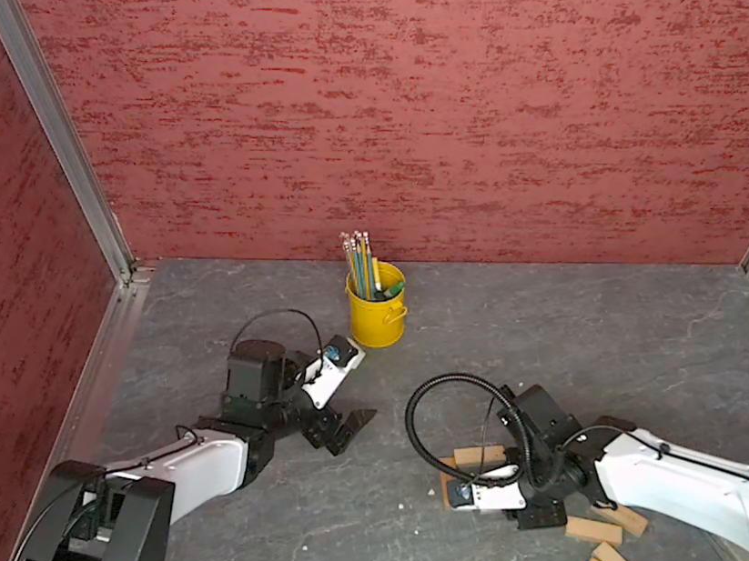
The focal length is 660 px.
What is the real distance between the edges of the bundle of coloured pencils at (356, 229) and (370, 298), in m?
0.11
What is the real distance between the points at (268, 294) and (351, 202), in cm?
22.8
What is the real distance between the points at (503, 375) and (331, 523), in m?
0.37
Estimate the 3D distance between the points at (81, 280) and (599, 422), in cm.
90.0
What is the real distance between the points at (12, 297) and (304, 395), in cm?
46.0
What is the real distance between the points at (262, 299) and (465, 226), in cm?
39.0
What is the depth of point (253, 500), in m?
0.94
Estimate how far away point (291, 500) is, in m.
0.94
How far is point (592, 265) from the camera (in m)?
1.25
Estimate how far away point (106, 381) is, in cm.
111.8
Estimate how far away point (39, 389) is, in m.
1.01
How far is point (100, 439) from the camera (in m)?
1.00
